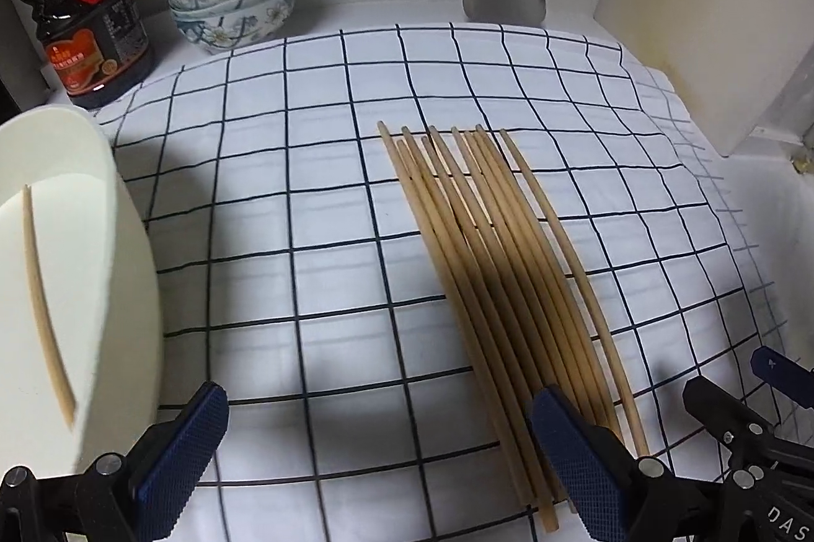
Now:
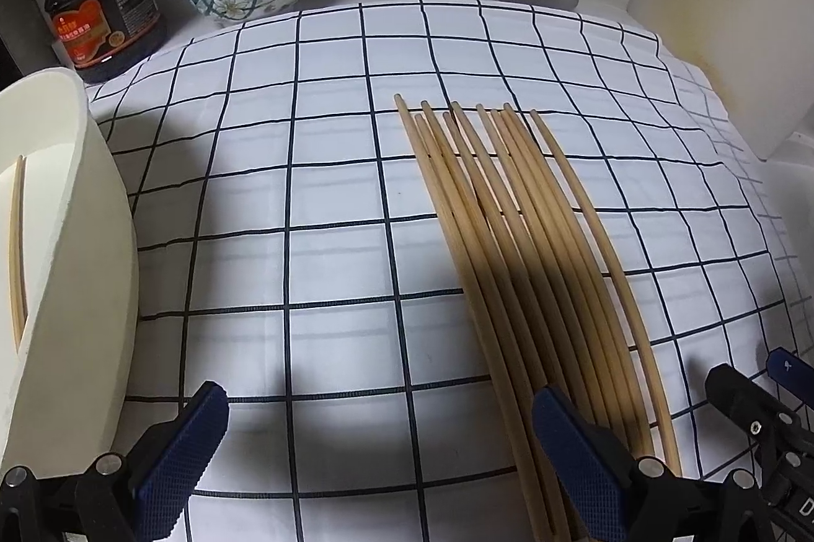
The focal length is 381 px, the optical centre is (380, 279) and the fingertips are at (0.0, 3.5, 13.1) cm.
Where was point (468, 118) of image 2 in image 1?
[444, 140]
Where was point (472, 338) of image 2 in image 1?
[456, 336]
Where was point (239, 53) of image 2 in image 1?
[231, 82]
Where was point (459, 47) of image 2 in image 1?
[434, 70]
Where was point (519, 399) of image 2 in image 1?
[498, 386]
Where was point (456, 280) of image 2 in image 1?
[440, 287]
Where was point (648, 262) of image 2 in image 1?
[609, 262]
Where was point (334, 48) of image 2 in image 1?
[319, 76]
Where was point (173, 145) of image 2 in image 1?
[177, 173]
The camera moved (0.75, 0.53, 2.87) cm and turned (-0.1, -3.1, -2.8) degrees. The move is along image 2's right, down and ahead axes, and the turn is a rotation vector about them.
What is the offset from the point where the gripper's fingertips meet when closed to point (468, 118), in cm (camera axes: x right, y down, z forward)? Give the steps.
Same point in image 1: (444, 140)
Lens distortion: too large to triangulate
Depth by eye ≈ 20.7 cm
Right of the camera ≈ 5.2 cm
Down from the camera ≈ -9.6 cm
Offset = (right, down, depth) - fingertips = (5.2, -9.6, 20.7) - (0.0, 3.5, 13.1) = (5.2, -13.1, 7.6) cm
Is that point where the fingertips would close? no
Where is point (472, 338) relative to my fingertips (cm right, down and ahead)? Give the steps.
Same point in image 1: (456, 336)
Lens distortion: small
Without the rotation = (456, 336) rotated by (0.1, 3.1, 2.8) degrees = (475, 340)
Disparity in x = 475 - 472 = 3 px, too small to triangulate
Depth by eye ≈ 15.2 cm
Right of the camera = (x - centre x) * depth / focal length = (472 - 380) * 15.2 / 381 = 3.7 cm
Down from the camera = (y - centre y) * depth / focal length = (338 - 279) * 15.2 / 381 = 2.4 cm
Offset = (right, down, depth) - fingertips = (3.7, 2.4, 15.2) - (0.0, 3.5, 13.1) = (3.7, -1.1, 2.1) cm
Is that point where the fingertips would close? no
